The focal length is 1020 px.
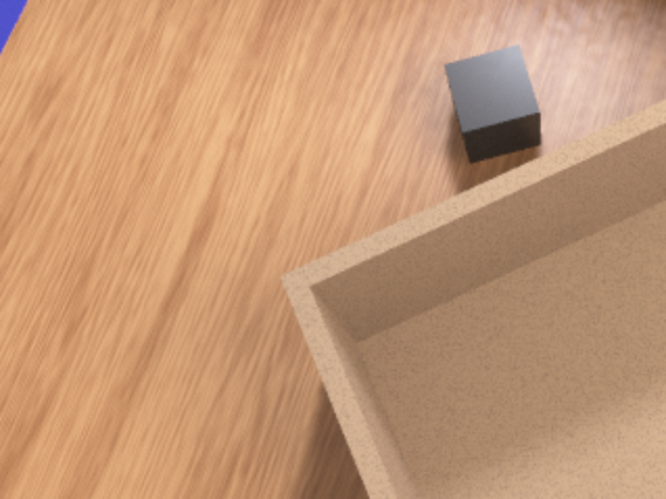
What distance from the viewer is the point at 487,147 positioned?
0.60 m

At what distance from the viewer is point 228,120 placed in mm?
662

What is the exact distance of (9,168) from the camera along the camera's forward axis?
26.95 inches

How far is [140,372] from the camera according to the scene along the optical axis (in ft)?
2.03

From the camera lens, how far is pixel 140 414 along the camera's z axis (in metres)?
0.61

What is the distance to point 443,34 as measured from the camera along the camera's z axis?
650 mm
